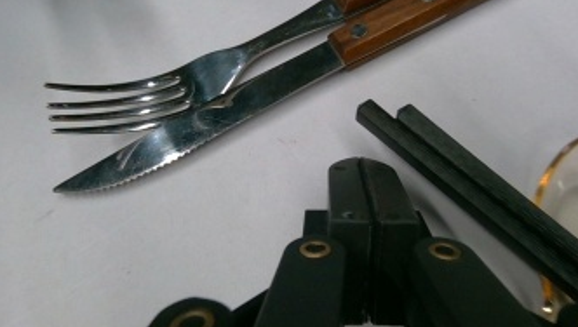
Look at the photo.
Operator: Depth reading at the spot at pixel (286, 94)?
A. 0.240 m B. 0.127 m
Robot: B.
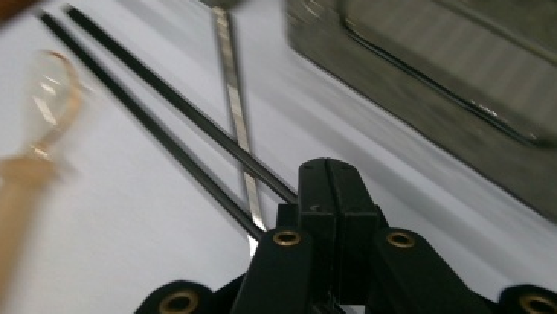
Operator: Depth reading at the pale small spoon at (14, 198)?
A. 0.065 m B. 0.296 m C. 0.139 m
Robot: C.
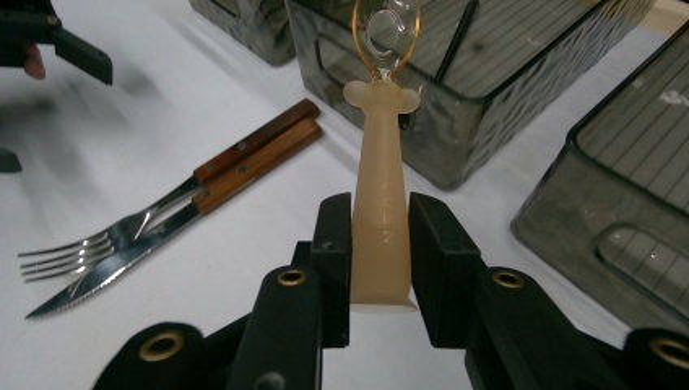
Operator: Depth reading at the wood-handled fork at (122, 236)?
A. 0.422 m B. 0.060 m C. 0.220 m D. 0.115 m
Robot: C.
